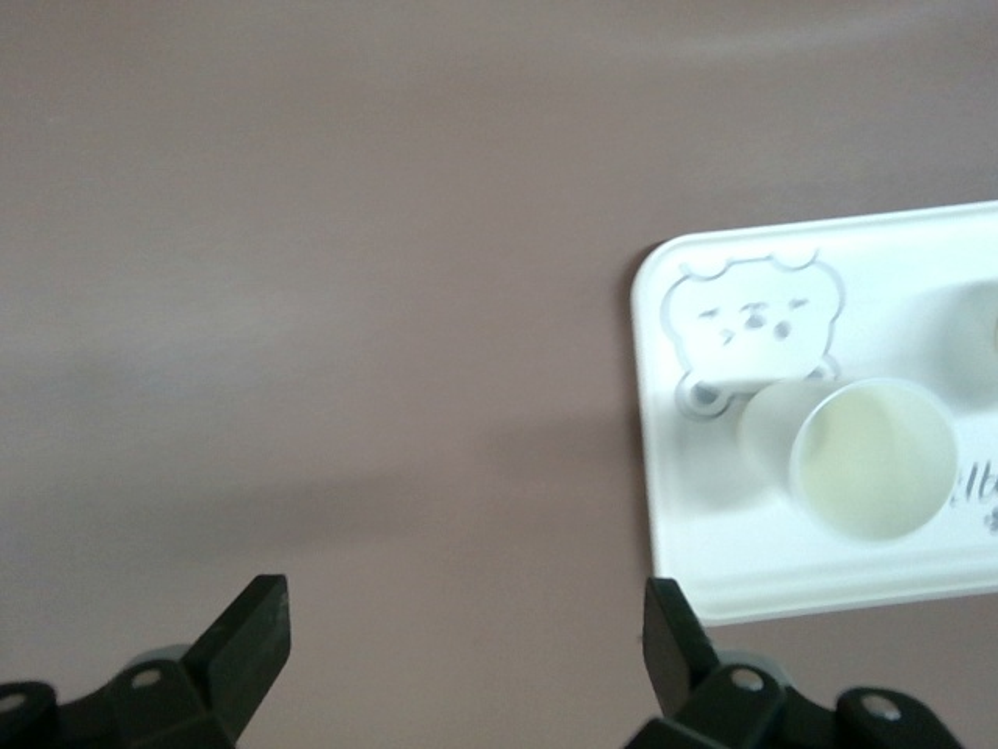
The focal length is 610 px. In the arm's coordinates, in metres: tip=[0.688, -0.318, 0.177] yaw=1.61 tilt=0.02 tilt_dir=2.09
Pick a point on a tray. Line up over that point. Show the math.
Tray: at (889, 295)
Spot straight below the gripper: (480, 465)
Offset right in the picture ≈ 0.235 m
Offset up in the picture ≈ 0.091 m
Picture right, in the arm's axes = (cos(yaw), sin(yaw)) = (cos(1.61), sin(1.61)) = (-0.039, 0.999)
Picture up, in the arm's axes = (-sin(yaw), cos(yaw)) = (-0.999, -0.039)
Move = offset right · picture right + offset up · picture up = 0.235 · (-0.039, 0.999) + 0.091 · (-0.999, -0.039) = (-0.100, 0.231) m
New position = tip + move = (0.688, -0.318) + (-0.100, 0.231) = (0.588, -0.087) m
Distance to move = √((-0.100)² + 0.231²) = 0.252 m
Lined up to begin with (within 0.02 m)? 0.252 ≥ 0.02, so no
